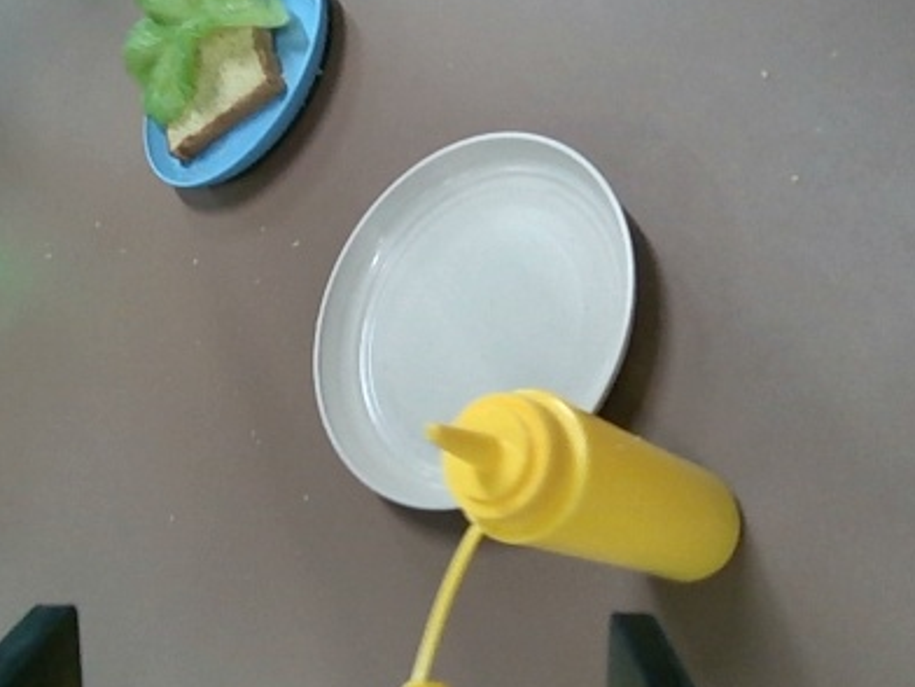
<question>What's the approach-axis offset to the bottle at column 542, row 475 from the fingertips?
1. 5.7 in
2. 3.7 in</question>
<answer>2</answer>
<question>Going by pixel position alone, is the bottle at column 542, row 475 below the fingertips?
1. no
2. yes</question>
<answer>1</answer>
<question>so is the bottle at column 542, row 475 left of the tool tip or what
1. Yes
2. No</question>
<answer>2</answer>
